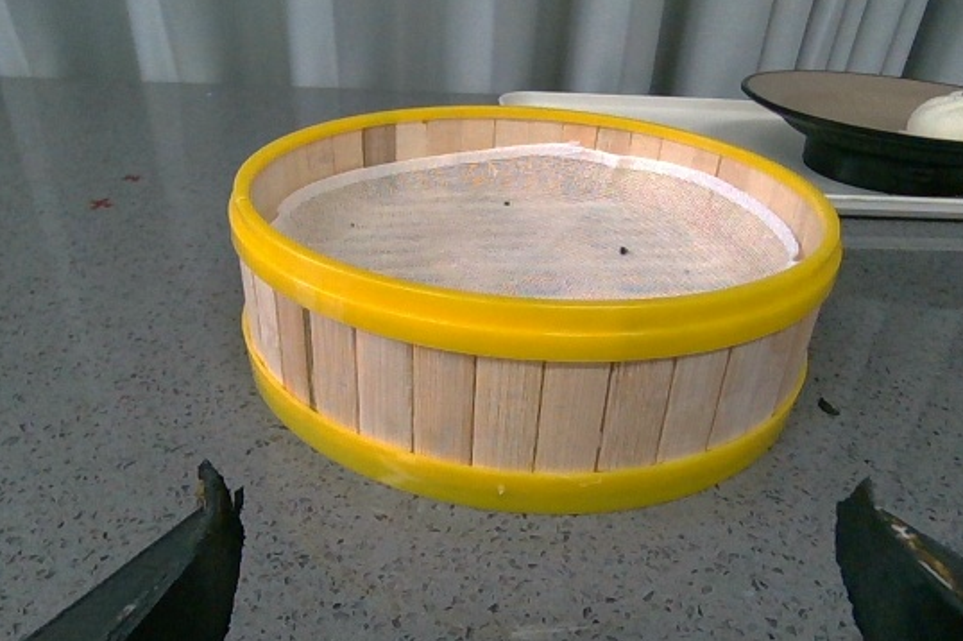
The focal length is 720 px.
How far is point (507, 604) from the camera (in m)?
0.182
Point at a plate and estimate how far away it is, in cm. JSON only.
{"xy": [849, 154], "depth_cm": 47.4}
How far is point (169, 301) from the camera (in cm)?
31.1
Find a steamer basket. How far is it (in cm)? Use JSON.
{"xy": [471, 398], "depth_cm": 19.3}
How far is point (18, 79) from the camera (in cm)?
69.0
